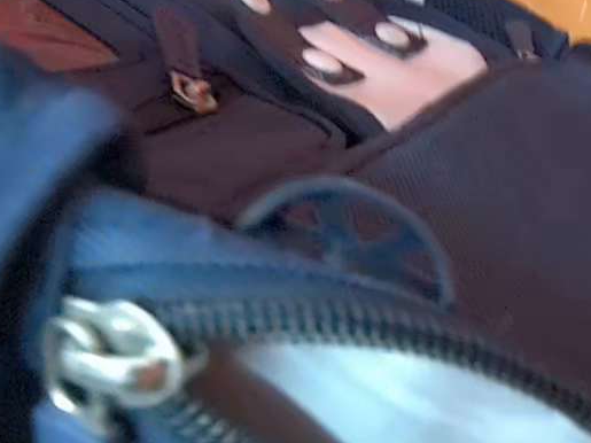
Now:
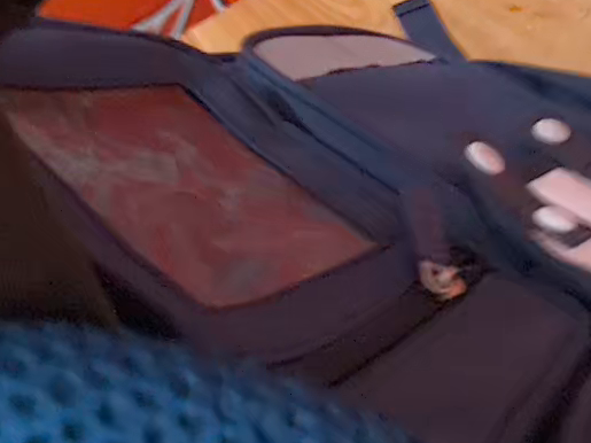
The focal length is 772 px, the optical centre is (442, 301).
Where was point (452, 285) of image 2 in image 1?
[203, 98]
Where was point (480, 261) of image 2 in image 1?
[239, 85]
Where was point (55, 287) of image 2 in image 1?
moved
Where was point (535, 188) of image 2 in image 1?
[304, 34]
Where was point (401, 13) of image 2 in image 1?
out of view
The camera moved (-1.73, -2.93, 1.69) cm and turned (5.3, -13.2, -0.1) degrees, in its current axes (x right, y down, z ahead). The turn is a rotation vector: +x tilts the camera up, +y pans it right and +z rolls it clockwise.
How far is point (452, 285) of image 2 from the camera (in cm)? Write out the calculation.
Same point in image 1: (203, 98)
Lens distortion: small, but non-square pixels can throw off triangulation
Depth by eye ≈ 20.8 cm
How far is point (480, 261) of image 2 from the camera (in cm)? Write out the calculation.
Same point in image 1: (239, 85)
Lens distortion: small, but non-square pixels can throw off triangulation
Depth by eye ≈ 22.7 cm
